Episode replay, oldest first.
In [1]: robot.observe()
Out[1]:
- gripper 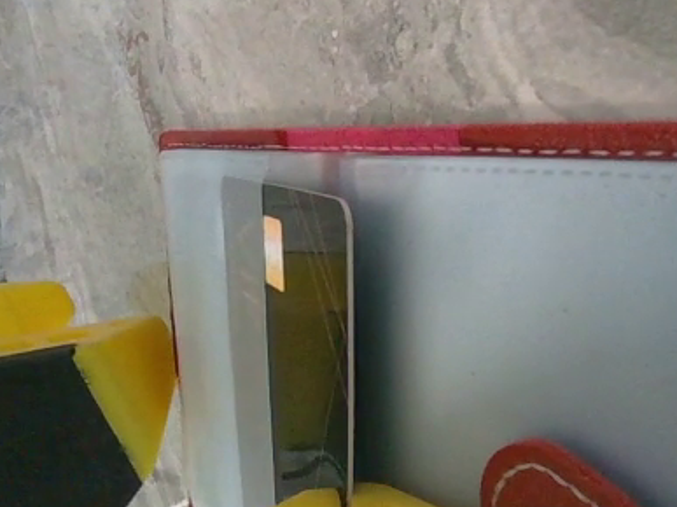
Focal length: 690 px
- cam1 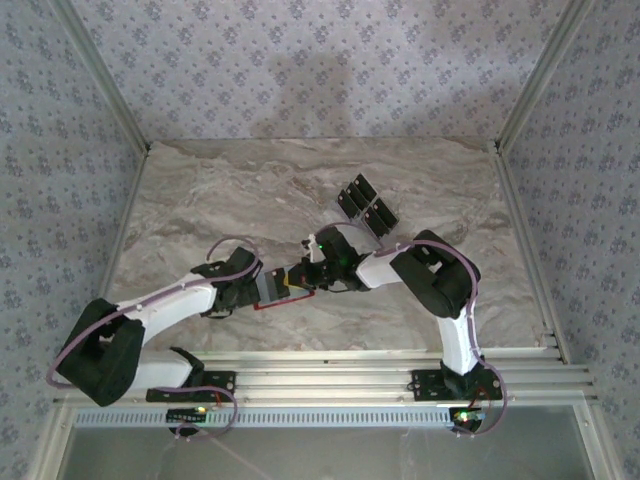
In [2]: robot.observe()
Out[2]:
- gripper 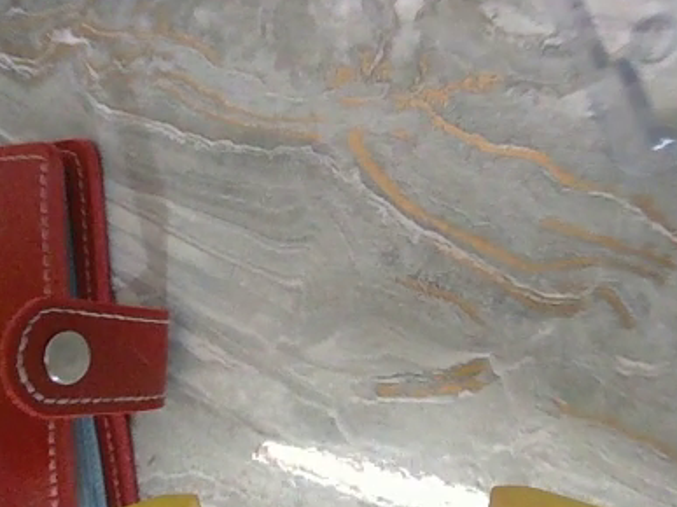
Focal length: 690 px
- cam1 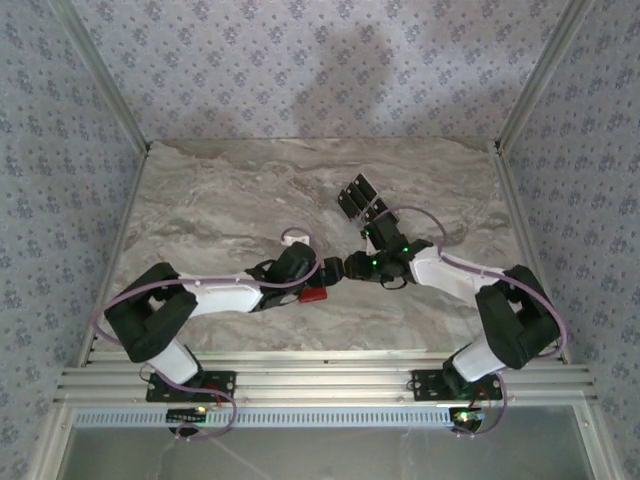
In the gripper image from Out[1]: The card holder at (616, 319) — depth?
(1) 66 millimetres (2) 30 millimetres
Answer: 1
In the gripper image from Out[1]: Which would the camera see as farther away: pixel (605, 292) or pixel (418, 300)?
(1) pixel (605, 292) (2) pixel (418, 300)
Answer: 2
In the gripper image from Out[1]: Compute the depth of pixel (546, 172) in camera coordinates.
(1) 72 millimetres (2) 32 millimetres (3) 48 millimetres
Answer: 1
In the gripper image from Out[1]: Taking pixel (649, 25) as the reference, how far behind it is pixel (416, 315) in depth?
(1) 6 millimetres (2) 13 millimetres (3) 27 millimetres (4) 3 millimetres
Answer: 3
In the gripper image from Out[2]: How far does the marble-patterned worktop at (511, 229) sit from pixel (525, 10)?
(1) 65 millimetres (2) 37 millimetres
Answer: 2
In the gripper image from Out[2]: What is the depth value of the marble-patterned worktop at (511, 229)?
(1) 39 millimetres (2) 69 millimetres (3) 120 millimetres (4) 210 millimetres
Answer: 3
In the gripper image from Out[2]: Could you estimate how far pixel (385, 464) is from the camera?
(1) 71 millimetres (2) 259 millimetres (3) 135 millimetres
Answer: 3
